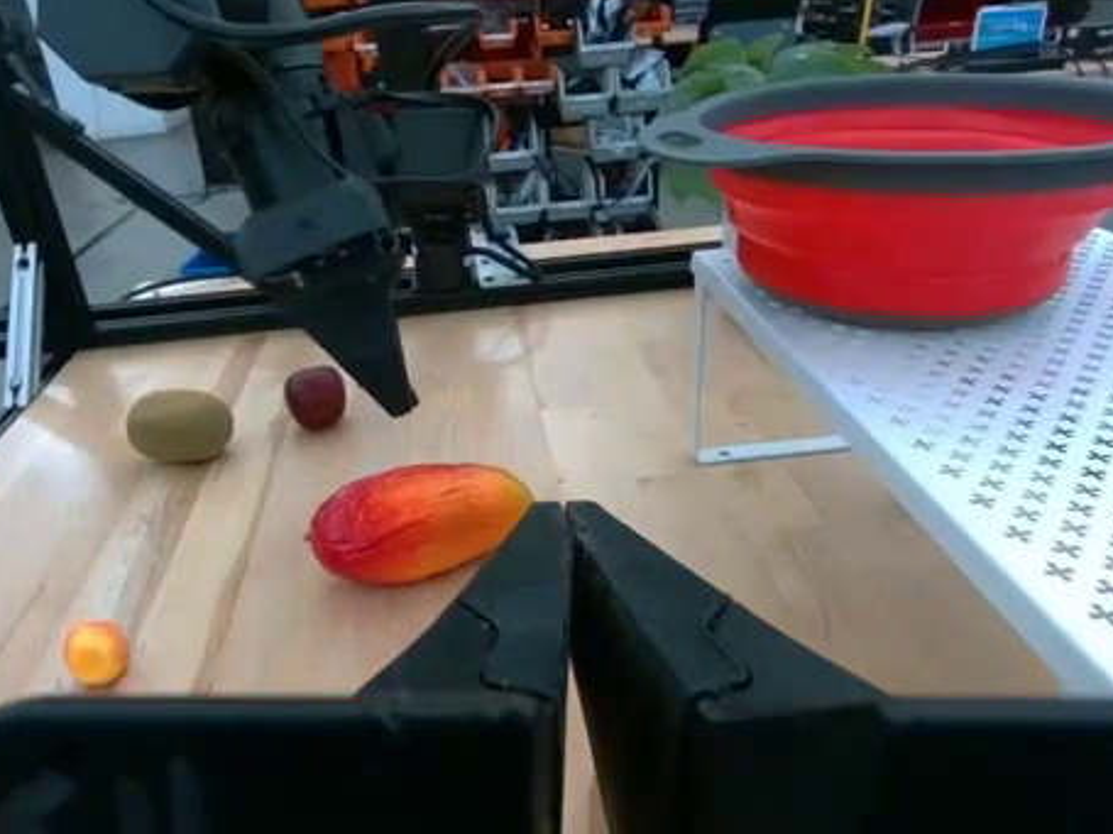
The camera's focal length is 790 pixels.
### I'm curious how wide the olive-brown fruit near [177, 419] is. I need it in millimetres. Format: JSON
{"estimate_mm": 70}

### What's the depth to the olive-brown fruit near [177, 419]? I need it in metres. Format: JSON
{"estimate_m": 0.535}

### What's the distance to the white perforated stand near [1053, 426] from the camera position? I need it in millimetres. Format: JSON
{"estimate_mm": 262}

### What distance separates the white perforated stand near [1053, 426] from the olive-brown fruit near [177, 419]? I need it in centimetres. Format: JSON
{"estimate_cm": 48.4}

